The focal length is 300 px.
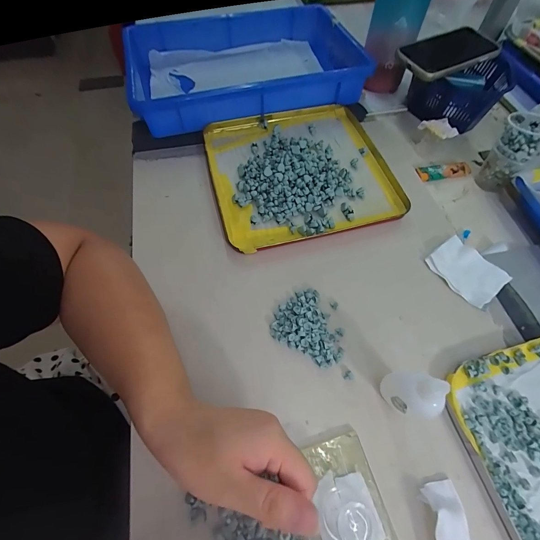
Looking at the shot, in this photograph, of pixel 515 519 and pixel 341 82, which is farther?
pixel 341 82

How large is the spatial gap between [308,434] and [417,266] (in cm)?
22.3

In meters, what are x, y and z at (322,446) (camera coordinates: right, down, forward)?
(0.046, 0.154, 0.259)

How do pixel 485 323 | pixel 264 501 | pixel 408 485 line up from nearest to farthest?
pixel 264 501 → pixel 408 485 → pixel 485 323

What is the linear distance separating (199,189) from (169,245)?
104mm

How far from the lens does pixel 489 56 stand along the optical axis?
17.29 inches

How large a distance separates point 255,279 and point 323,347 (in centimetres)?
10.5

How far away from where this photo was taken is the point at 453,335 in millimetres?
315

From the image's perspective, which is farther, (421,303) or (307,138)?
(307,138)

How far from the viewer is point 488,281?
0.337 m

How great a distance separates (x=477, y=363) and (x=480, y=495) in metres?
0.109

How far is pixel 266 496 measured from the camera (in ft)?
0.568

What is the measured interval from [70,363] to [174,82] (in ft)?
1.712

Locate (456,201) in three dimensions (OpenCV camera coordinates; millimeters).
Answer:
(263, -97, 416)

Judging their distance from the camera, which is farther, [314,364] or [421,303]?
[421,303]

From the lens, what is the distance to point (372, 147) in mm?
450

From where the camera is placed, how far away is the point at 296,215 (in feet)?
1.266

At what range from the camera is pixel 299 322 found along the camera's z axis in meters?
0.306

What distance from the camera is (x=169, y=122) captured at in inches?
17.69

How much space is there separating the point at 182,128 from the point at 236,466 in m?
0.461

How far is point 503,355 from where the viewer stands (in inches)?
11.60

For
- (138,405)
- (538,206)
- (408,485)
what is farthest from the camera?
(538,206)

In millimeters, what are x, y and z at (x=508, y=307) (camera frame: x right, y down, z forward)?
(266, 41, 328)
